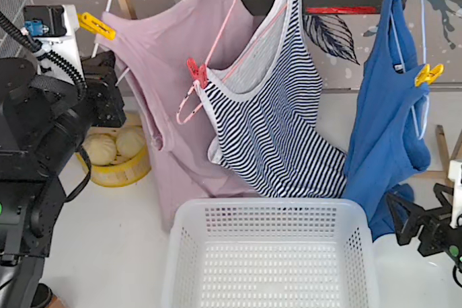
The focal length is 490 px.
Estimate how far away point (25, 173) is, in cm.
44.5
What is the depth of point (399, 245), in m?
0.70
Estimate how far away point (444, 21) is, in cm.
117.0
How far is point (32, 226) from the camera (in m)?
0.42
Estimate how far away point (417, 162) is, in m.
0.79
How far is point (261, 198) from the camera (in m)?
0.92
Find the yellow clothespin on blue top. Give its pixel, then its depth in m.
(428, 75), 0.636 m
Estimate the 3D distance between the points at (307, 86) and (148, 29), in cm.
42.9
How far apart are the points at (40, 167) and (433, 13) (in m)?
0.97
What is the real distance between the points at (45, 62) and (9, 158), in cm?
10.4
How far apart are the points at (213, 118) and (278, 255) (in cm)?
35.0
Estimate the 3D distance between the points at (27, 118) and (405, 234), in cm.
50.3
